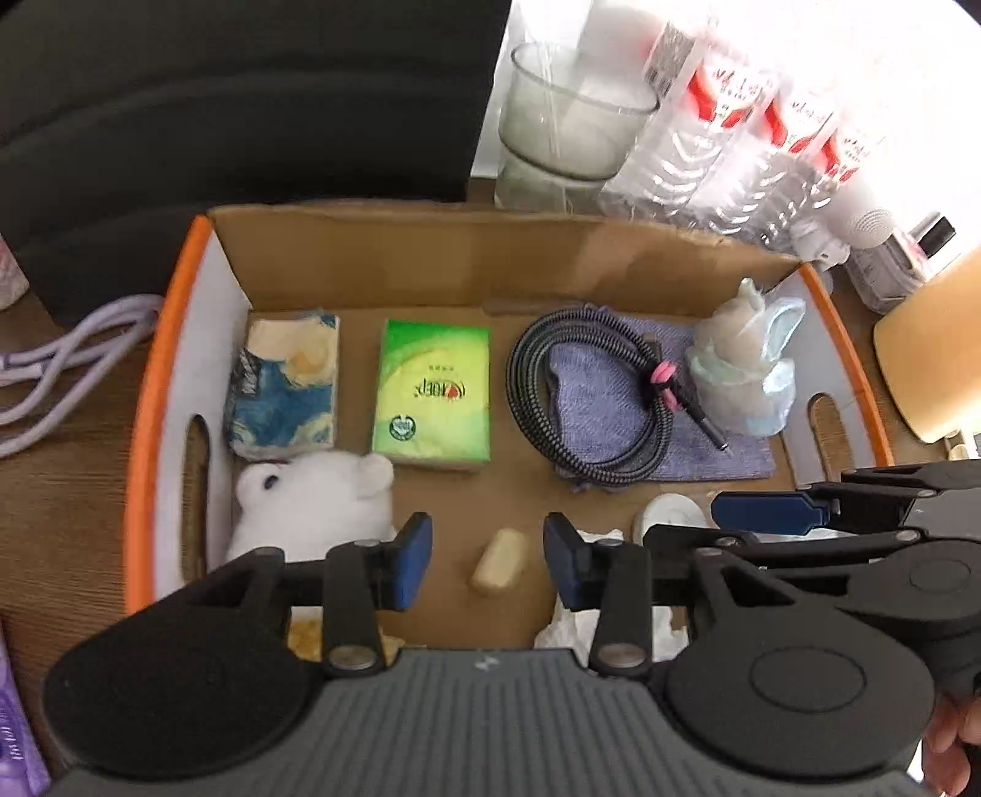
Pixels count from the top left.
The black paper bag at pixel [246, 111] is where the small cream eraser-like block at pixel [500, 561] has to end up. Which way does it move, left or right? left
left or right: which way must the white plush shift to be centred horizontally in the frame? right
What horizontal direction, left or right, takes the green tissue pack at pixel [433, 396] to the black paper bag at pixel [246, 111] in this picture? left
